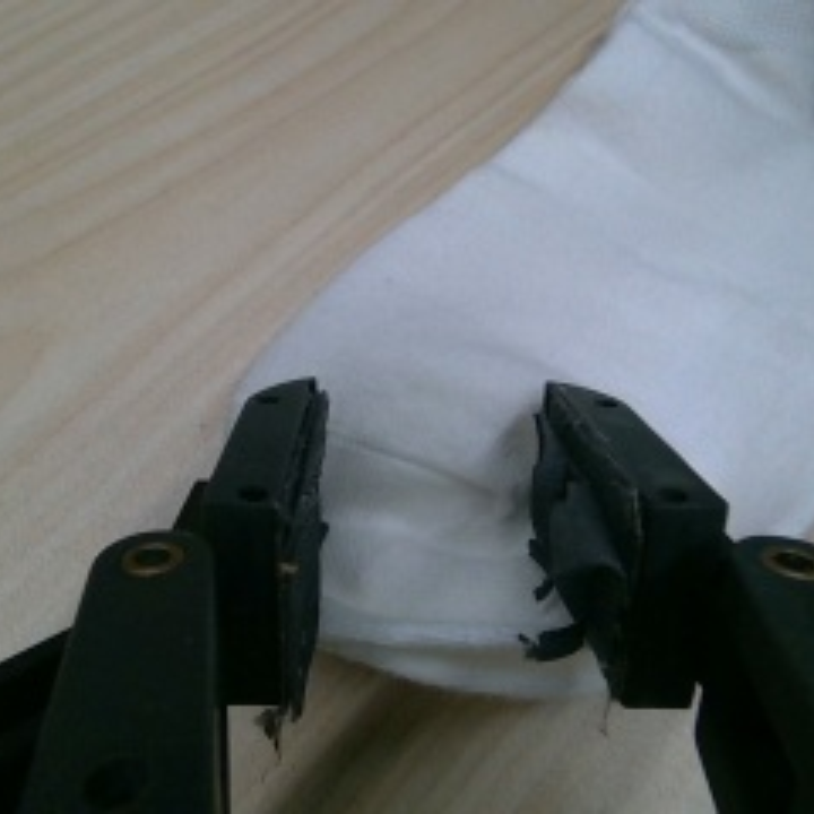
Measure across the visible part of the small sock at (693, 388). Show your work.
Physical size ≈ 8.3 cm
Edge pixels: (485, 165), (813, 517)
Apparent size = √((813 - 485)² + (517 - 165)²) = 481 px
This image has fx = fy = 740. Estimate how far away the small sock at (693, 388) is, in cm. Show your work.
Depth = focal length × physical size / apparent size = 740 × 8.3 / 481 = 12.8 cm
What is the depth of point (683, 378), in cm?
11.4
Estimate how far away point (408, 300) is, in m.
0.117
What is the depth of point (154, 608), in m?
0.063
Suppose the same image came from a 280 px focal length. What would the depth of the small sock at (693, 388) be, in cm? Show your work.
Depth = focal length × physical size / apparent size = 280 × 8.3 / 481 = 4.8 cm
